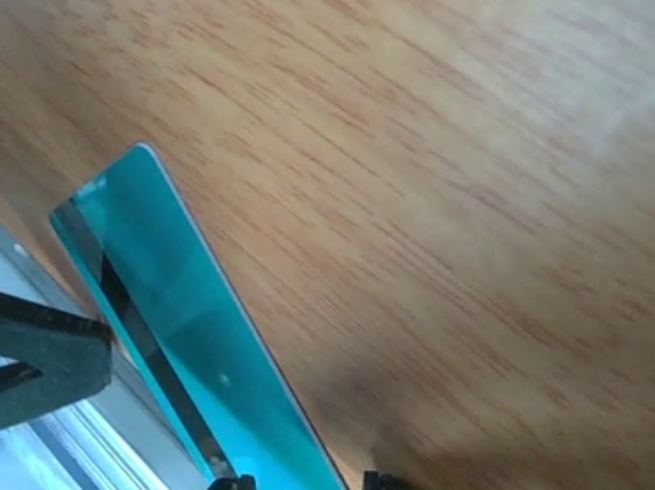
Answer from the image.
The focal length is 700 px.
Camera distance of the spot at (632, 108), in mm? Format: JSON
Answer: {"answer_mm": 47}
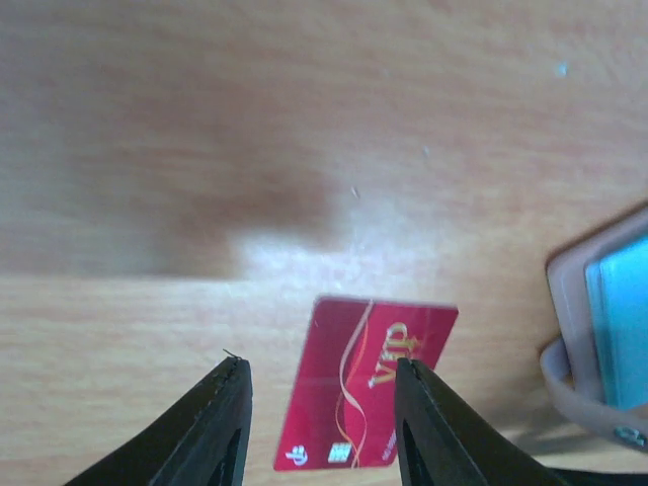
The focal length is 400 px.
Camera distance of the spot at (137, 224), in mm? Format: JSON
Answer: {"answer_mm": 106}
